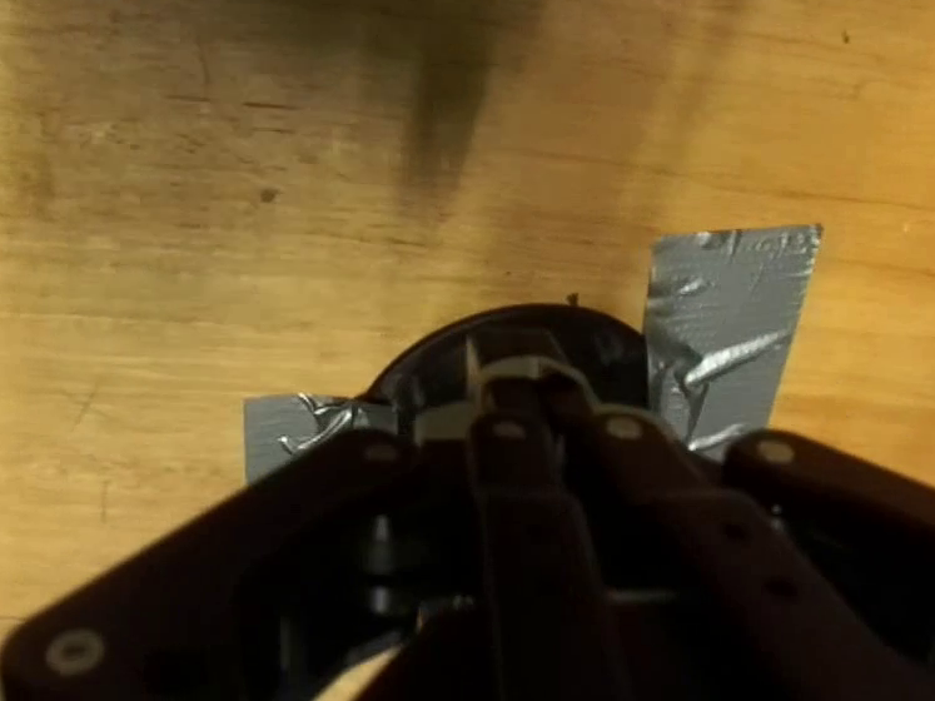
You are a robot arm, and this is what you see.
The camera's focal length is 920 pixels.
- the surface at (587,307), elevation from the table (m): 0.000
